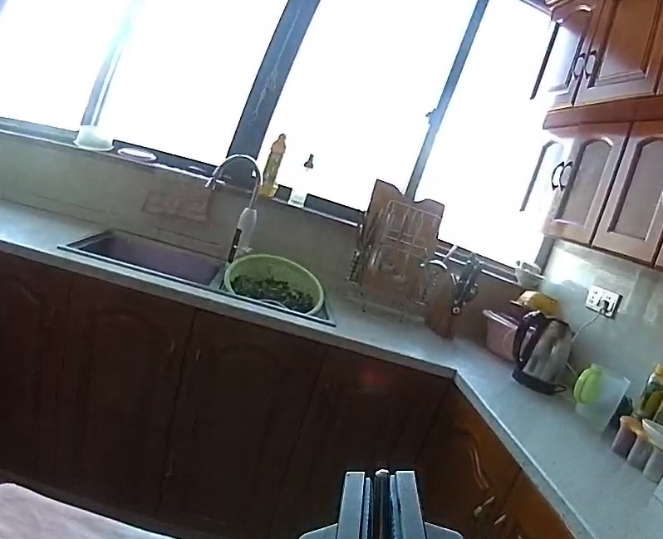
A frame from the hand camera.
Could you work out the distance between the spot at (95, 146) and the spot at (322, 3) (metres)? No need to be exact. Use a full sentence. The segment joining the spot at (95, 146) and the spot at (322, 3) has a length of 1.0 meters.
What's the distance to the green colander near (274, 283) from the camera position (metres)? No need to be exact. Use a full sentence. Looking through the camera, the green colander near (274, 283) is about 1.5 meters away.
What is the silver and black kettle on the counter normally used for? It is normally used for boiling water.
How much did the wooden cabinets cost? I can't tell what the cabinets cost from a photo.
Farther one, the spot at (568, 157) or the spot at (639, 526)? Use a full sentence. Comparing how far the spot at (568, 157) and the spot at (639, 526) are from the camera, the farther is the spot at (568, 157).
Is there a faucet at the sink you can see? Yes, there is a curved faucet at the sink.
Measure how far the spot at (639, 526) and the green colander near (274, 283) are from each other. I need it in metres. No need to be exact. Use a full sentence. A string stretched from the spot at (639, 526) to the green colander near (274, 283) would measure 1.2 meters.
